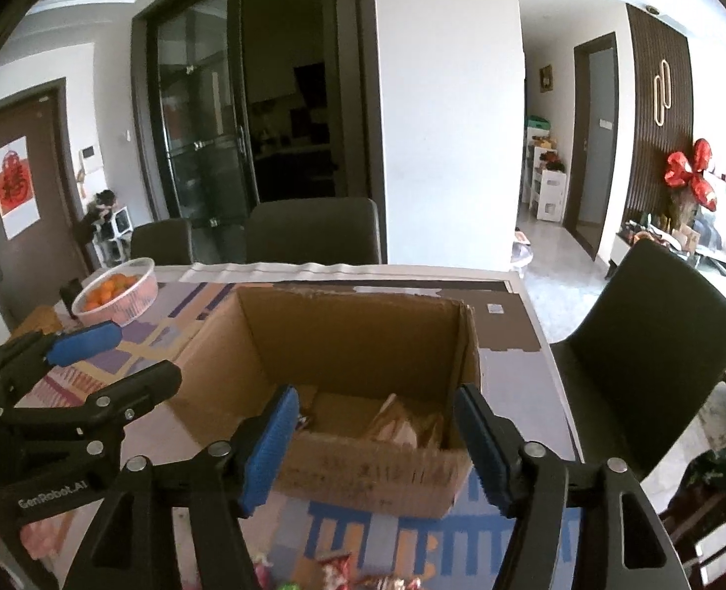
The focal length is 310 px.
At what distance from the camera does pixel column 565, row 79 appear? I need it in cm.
Its depth is about 218.9 centimetres.

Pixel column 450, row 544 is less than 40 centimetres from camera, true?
Yes

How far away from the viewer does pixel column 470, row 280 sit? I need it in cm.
Roughly 57.5 centimetres from the viewpoint.

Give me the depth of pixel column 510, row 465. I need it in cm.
Roughly 6.5 centimetres from the viewpoint.

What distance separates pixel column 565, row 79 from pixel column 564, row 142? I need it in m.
Around 0.798 metres.

